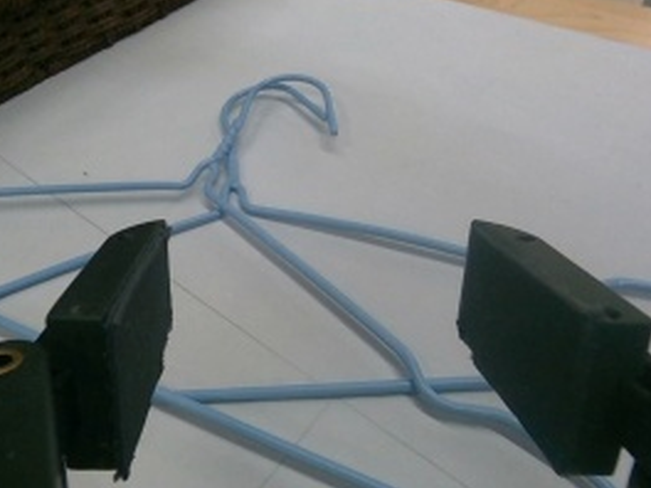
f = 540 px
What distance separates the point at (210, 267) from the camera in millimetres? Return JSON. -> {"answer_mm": 239}
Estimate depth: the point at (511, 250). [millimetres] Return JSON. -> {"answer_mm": 92}
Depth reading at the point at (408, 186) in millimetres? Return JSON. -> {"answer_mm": 272}
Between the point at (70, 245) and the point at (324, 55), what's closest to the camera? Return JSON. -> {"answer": "point at (70, 245)"}
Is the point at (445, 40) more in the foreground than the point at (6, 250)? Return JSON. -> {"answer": false}
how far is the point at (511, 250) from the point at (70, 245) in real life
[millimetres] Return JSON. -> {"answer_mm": 219}
